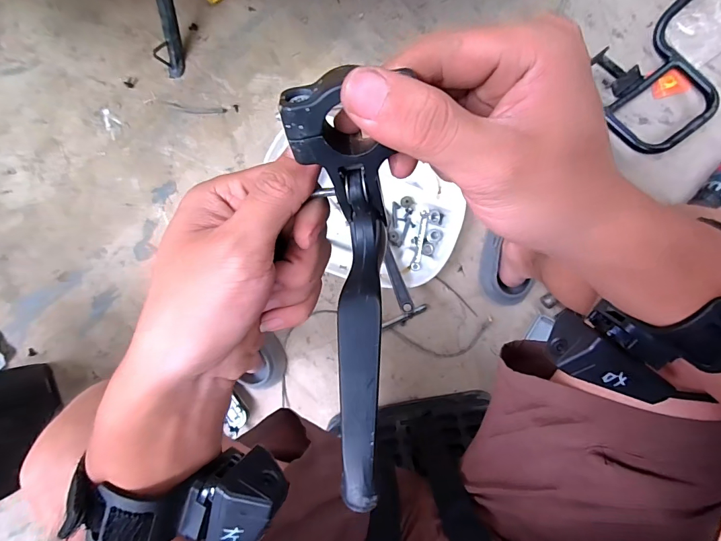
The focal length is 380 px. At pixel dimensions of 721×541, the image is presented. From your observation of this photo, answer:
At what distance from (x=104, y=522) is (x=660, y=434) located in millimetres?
331

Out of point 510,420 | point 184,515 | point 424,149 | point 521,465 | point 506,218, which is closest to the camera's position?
point 424,149

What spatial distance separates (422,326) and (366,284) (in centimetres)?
54.2

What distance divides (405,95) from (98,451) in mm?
203

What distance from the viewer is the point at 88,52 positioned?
0.719 metres

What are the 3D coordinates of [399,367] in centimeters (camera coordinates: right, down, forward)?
(7.1, 17.4, 67.9)

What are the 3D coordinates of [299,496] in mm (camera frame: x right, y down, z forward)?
(-53, 197, 327)

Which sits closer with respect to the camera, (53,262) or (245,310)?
(245,310)

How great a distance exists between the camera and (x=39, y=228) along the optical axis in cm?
70.3

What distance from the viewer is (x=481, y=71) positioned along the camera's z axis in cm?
13.8

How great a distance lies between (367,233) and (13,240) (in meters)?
0.831

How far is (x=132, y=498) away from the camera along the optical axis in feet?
0.580

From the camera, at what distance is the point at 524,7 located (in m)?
0.690

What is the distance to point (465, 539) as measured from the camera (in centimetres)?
32.7

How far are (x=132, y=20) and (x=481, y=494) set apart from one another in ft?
3.120

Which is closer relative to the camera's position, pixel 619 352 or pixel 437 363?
pixel 619 352

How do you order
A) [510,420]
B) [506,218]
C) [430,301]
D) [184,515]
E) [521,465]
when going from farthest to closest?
[430,301] > [510,420] > [521,465] > [184,515] > [506,218]

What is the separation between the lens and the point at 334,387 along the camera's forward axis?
67.3 centimetres

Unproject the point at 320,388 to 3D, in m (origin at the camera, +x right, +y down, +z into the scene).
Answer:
(-0.072, 0.212, 0.675)

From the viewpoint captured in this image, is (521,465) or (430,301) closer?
(521,465)

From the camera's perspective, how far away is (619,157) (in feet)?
2.223

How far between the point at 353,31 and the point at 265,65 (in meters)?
0.176

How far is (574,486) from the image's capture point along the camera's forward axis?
0.938 ft
